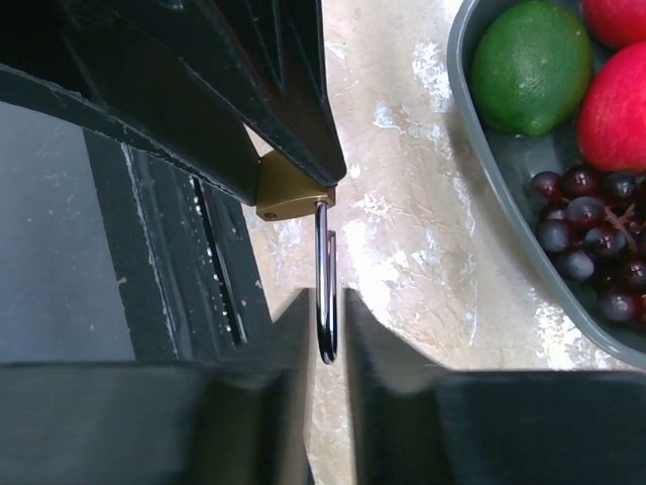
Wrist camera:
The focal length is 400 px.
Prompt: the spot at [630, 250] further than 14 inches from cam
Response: Nope

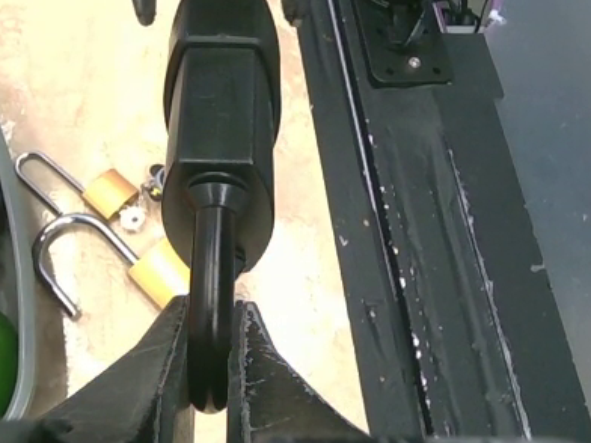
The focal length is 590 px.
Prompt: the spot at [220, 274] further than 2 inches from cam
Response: Yep

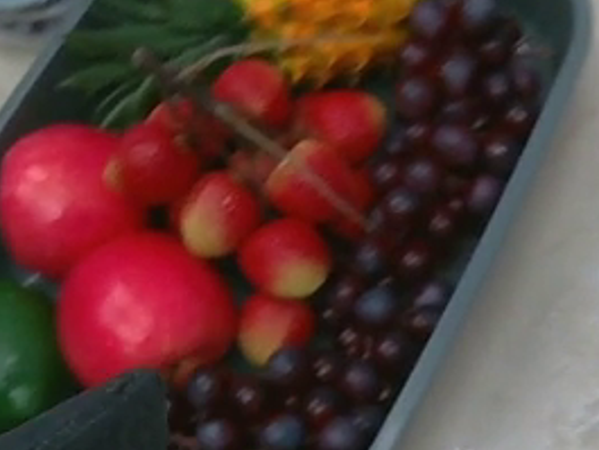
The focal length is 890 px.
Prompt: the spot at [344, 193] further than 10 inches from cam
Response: Yep

